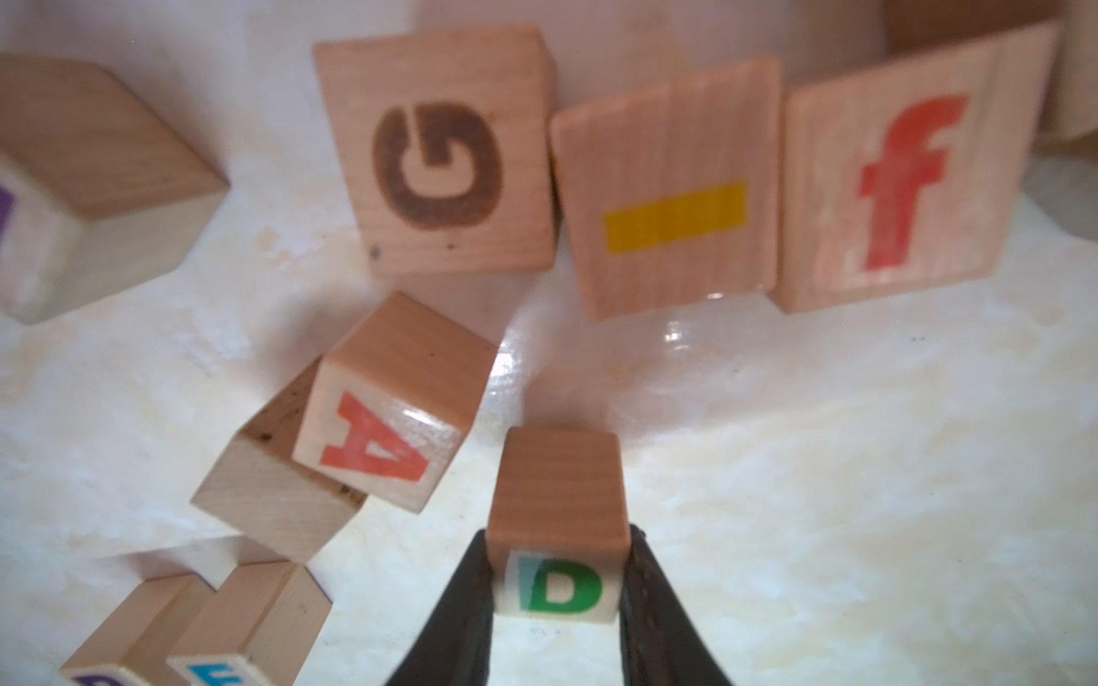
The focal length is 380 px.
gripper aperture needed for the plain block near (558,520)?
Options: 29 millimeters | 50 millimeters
29 millimeters
